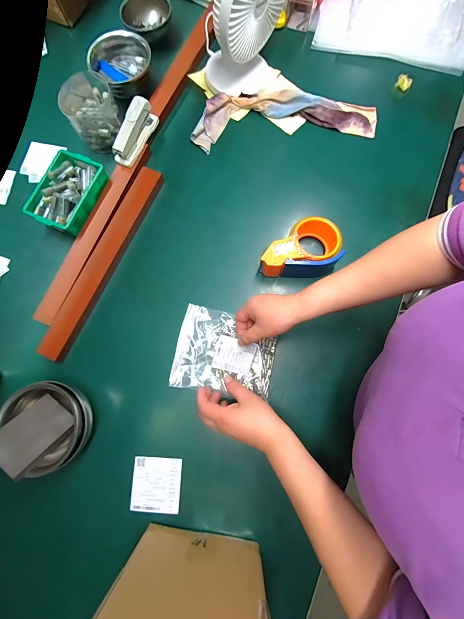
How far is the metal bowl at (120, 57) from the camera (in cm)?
56.7
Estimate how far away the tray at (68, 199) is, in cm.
52.1
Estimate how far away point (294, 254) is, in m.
0.452
